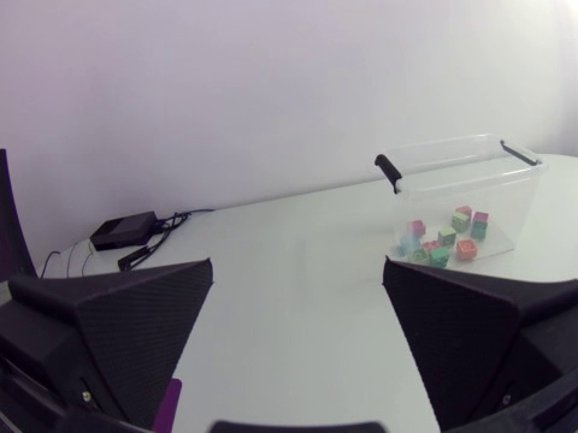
[request] What is the direct line distance between the point at 189,34 and the point at 111,107? (Unit: mm)
[reply] Approx. 340 millimeters
[request] I'd like the distance from the camera to the point at 479,242. (Unit: mm)
[reply] Approx. 377 millimeters
[request] in the picture how much farther away the point at 139,22 is than the point at 184,324
(Unit: mm)
[reply] Approx. 458 millimeters
[request] For the log: distance between the point at 139,22 and the point at 184,324? (Unit: mm)
[reply] Approx. 837 millimeters
[request] Between the point at 489,45 and the point at 479,242, how far is it? (Unit: mm)
[reply] Approx. 649 millimeters
[request] I need to know if the point at 182,60 is closer than 950 millimeters to the camera. Write 1 for yes and 0 for no.
[reply] 1
[request] I want to know how far the point at 189,34 is from the camera. (Unit: mm)
[reply] Approx. 573 millimeters
